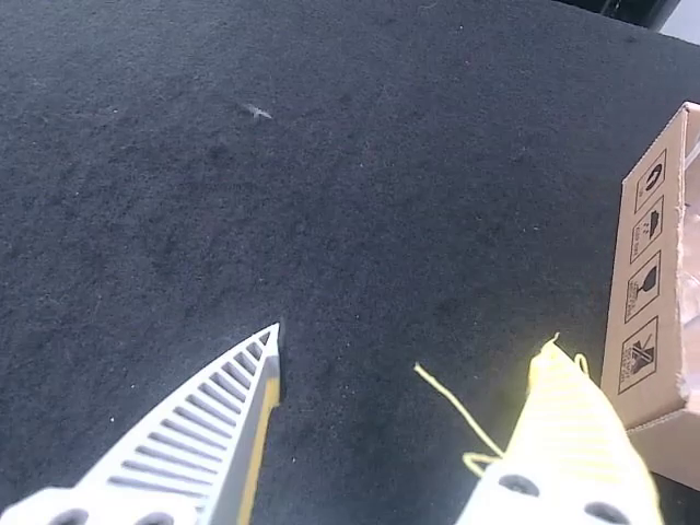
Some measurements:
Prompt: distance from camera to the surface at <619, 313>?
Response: In this image, the depth of the surface at <619, 313> is roughly 200mm.

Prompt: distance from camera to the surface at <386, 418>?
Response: In this image, the depth of the surface at <386, 418> is roughly 182mm.

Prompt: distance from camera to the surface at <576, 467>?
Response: In this image, the depth of the surface at <576, 467> is roughly 84mm.

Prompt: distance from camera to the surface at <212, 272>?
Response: In this image, the depth of the surface at <212, 272> is roughly 204mm.

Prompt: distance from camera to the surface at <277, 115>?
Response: In this image, the depth of the surface at <277, 115> is roughly 240mm.

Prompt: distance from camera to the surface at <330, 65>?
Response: In this image, the depth of the surface at <330, 65> is roughly 256mm.

